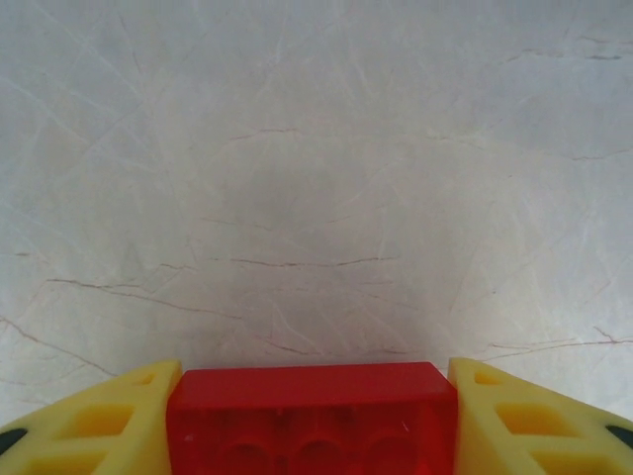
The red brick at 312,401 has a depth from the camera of 81 mm.
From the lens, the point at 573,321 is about 111 mm away.
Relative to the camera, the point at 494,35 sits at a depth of 102 mm.
